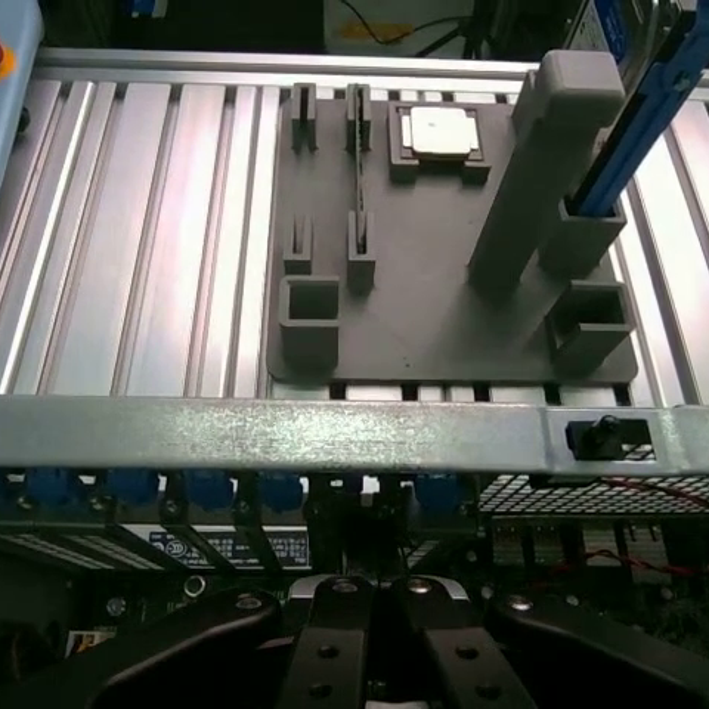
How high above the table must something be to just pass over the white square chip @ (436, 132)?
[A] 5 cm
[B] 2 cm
B

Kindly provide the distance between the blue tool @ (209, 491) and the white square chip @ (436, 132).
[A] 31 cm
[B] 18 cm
A

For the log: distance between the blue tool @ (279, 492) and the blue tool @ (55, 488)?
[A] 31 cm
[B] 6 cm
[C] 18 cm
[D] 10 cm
B

